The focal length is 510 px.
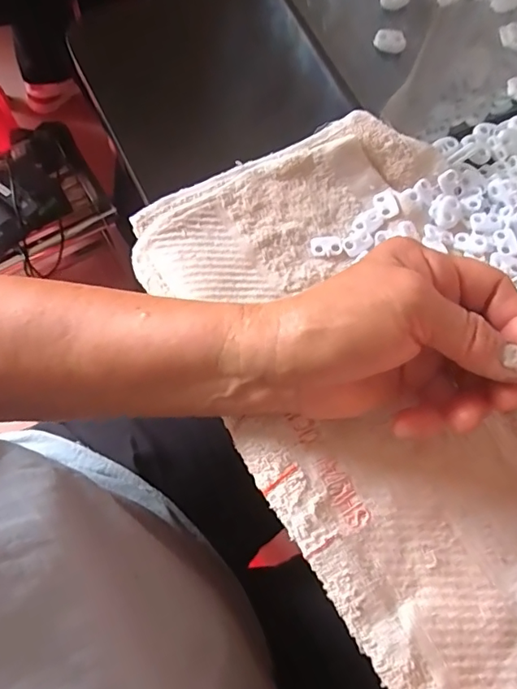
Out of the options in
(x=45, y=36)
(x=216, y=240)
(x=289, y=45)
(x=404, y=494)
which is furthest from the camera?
(x=45, y=36)

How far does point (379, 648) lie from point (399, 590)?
0.027m

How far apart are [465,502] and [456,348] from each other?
0.303ft

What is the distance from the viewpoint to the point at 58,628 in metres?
0.191

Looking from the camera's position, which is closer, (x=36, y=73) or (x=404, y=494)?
(x=404, y=494)

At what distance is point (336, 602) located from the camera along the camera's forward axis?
9.36 inches

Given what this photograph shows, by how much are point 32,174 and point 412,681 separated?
87.7 centimetres

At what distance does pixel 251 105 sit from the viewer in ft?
1.433

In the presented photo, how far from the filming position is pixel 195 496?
1.414ft

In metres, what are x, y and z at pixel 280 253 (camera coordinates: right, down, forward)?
(0.013, -0.054, 0.300)

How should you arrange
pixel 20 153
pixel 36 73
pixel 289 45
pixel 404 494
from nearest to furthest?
pixel 404 494, pixel 289 45, pixel 20 153, pixel 36 73

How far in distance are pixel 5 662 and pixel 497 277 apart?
250 millimetres

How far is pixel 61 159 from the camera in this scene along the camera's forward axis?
0.842m

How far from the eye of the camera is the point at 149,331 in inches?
9.53

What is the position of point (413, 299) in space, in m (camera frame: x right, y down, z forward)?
(0.063, -0.018, 0.206)

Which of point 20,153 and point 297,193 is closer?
point 297,193

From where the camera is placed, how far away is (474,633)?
0.771 ft

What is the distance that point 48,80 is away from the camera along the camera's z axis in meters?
1.189

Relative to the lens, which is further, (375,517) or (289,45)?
(289,45)

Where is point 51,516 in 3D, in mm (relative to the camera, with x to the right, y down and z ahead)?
(-89, 74, 219)

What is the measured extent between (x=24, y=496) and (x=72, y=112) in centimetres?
128.1

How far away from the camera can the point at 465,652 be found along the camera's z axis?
0.232m

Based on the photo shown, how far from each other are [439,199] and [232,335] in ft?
0.557
